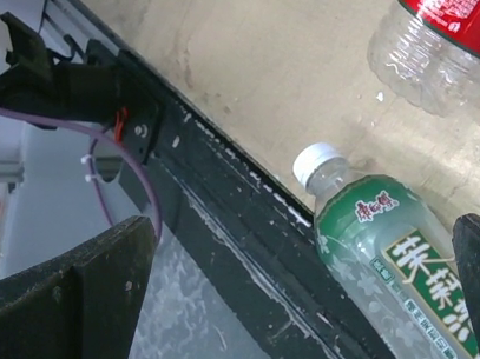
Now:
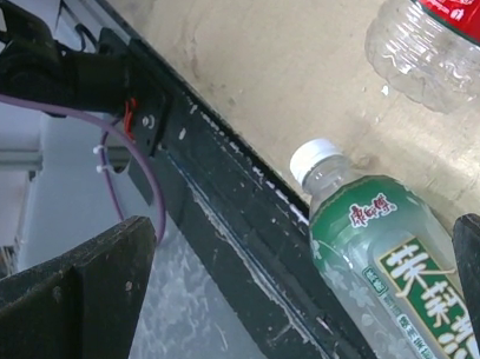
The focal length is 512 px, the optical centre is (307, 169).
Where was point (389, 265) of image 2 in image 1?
[395, 255]
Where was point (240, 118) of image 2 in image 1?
[235, 125]
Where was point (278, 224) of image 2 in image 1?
[277, 225]
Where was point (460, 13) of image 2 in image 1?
[457, 26]
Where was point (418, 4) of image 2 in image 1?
[418, 17]
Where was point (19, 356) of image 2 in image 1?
on the gripper
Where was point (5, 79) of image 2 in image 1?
[2, 94]
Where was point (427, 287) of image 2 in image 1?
[430, 274]
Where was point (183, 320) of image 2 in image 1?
[179, 324]
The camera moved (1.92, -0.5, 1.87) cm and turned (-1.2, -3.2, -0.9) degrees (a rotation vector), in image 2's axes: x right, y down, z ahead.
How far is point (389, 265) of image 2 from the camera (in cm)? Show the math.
In image 1: (395, 255)
Lens distortion: small
With the camera's turn undone = (395, 255) rotated by (1.2, 3.2, 0.9) degrees = (423, 247)
Disparity in x = 423 - 389 = 34 px
Pixels from centre = 423 - 307 = 116 px
Depth = (focal length · move right - pixels from centre · move ahead) / disparity = (512 · 1.92 - 116 · 1.87) / 34 = (983.04 - 216.92) / 34 = 766.12 / 34 = 22.5 cm
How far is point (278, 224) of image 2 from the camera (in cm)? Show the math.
In image 1: (277, 225)
Lens distortion: small
With the camera's turn undone = (277, 225) rotated by (1.2, 3.2, 0.9) degrees = (305, 214)
Disparity in x = 305 - 278 = 27 px
Pixels from centre = 305 - 307 = -2 px
Depth = (focal length · move right - pixels from centre · move ahead) / disparity = (512 · 1.92 - (-2) · 1.87) / 27 = (983.04 - (-3.74)) / 27 = 986.78 / 27 = 36.5 cm
